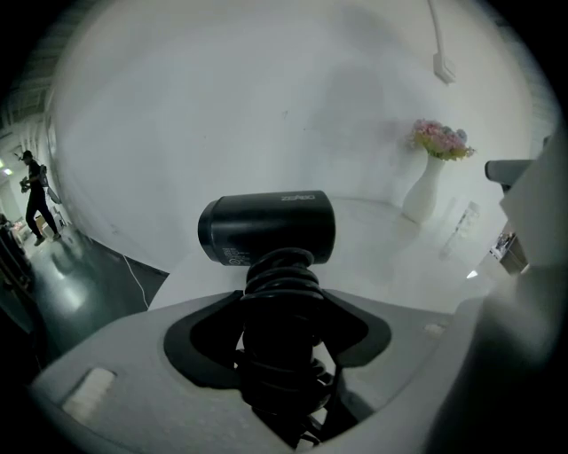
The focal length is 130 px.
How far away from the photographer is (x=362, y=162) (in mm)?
354

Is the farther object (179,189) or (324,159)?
(179,189)

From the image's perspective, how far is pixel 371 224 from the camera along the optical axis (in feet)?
0.980

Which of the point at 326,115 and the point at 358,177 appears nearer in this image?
the point at 326,115

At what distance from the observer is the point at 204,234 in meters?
0.102

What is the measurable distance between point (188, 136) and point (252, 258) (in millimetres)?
480

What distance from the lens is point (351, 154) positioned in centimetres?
34.6

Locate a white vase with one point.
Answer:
[425, 190]

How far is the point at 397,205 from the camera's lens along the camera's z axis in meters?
0.407

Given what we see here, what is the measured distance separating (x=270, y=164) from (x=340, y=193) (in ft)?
0.791

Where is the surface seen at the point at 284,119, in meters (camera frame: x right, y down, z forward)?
(0.003, -0.288, 0.309)

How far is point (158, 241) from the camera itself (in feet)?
1.985

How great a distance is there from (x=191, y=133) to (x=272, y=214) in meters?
0.464

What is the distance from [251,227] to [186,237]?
2.108 feet

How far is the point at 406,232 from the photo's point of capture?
28.4 cm

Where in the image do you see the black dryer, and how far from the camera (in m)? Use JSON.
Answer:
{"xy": [272, 225], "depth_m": 0.099}

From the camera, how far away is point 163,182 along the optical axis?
418 mm

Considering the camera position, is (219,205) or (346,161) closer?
(219,205)

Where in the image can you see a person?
[35,195]

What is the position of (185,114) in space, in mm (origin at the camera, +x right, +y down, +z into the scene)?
(-310, -349, 294)
